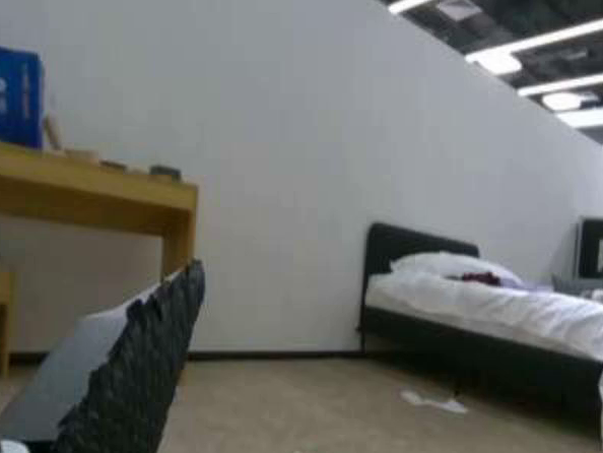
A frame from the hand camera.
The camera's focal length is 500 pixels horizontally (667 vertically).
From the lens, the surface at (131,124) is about 292.3 centimetres away.
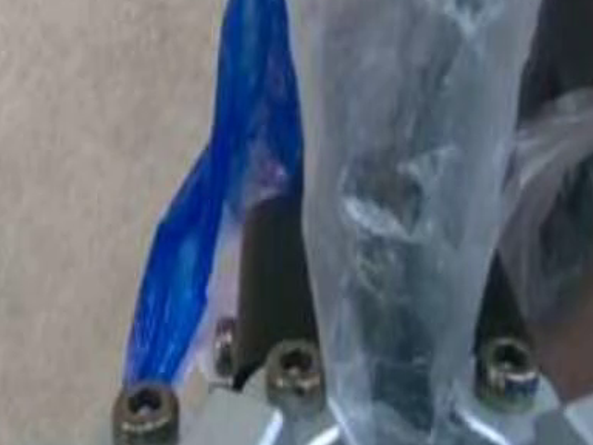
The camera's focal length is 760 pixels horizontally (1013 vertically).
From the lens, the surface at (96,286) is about 44.5 centimetres away.
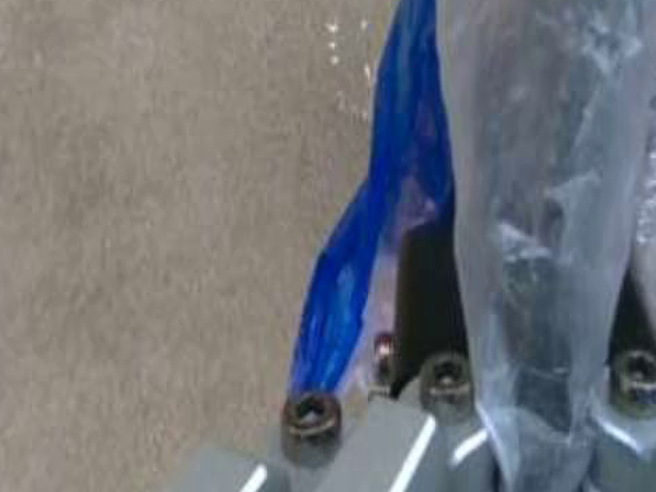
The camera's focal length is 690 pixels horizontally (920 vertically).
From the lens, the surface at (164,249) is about 42.9 centimetres away.
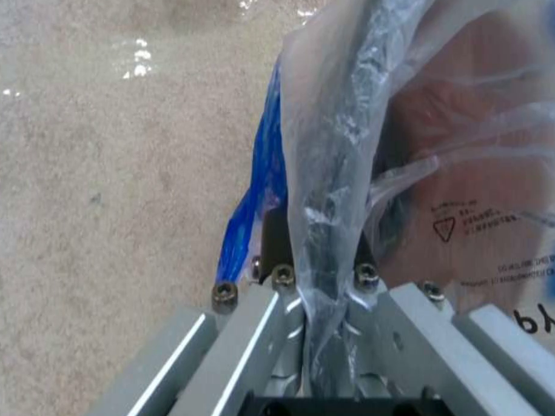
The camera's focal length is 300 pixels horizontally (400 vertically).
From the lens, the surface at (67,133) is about 36.6 centimetres away.
